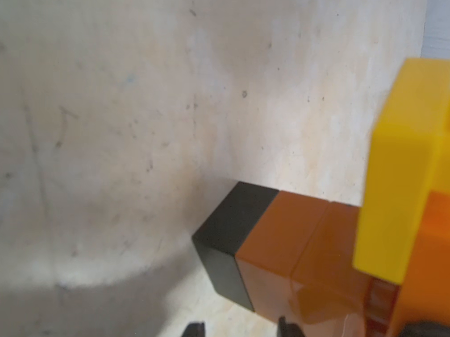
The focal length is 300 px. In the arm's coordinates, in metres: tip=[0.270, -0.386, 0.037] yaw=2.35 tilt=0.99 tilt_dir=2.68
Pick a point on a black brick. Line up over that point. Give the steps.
Black brick: at (231, 236)
Spot straight below the gripper: (191, 309)
Offset right in the image ≈ 0.006 m
Offset up in the image ≈ 0.026 m
Image right, in the arm's axes = (cos(yaw), sin(yaw)) = (cos(2.35), sin(2.35)) = (-0.703, 0.711)
Image up, in the arm's axes = (-sin(yaw), cos(yaw)) = (-0.711, -0.703)
Move = offset right × image right + offset up × image up = 0.006 × (-0.703, 0.711) + 0.026 × (-0.711, -0.703) = (-0.023, -0.014) m
Target = tip + move = (0.270, -0.386) + (-0.023, -0.014) = (0.247, -0.400) m
Distance to move = √((-0.023)² + (-0.014)²) = 0.027 m
Lined up already (within 0.02 m)? 0.027 ≥ 0.02, so no
